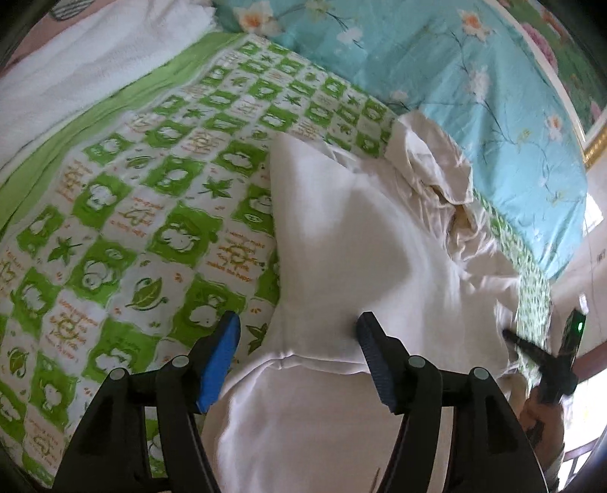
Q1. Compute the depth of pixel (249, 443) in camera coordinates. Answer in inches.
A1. The camera is 4.2 inches from pixel (249, 443).

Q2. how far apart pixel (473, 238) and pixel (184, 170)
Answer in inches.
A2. That's roughly 16.1 inches.

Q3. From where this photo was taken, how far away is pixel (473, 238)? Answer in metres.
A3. It's about 0.307 metres away.

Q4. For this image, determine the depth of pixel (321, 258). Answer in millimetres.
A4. It's about 164 millimetres away.

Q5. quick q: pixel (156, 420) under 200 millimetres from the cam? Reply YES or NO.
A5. YES

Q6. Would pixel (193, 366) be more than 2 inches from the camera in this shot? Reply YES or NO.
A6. YES

